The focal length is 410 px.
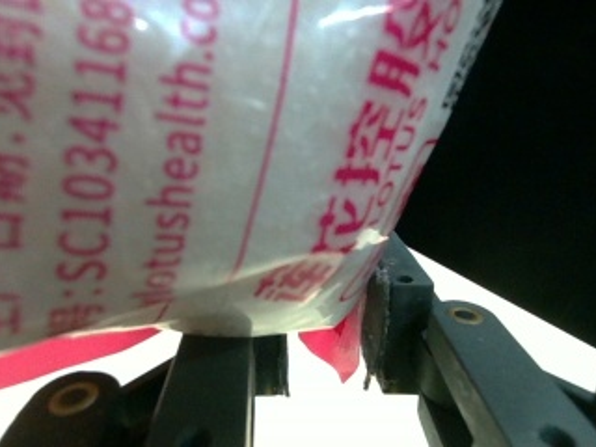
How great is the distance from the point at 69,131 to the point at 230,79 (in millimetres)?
16

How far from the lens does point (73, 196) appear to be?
41 millimetres

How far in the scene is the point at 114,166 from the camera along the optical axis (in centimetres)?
4.1

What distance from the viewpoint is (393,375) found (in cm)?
8.1

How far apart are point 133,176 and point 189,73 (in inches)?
0.48

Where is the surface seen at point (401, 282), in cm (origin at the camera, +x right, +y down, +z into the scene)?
(1.9, 1.1, 7.6)

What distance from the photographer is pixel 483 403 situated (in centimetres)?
5.3

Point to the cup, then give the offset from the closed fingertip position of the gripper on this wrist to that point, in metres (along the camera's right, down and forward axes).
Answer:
(170,159), offset (-0.020, -0.014, -0.071)

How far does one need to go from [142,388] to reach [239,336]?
0.02m

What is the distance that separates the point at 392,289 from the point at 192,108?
0.165ft

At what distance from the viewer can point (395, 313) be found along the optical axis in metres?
0.08

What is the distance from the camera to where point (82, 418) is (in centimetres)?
5.2

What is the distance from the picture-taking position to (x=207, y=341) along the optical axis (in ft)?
0.21

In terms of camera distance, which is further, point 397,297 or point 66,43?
point 397,297

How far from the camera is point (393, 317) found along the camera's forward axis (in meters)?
0.08

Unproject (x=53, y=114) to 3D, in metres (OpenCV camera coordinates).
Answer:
(-0.023, -0.010, 0.037)

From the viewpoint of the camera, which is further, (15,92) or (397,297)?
(397,297)

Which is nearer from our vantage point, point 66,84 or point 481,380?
point 66,84
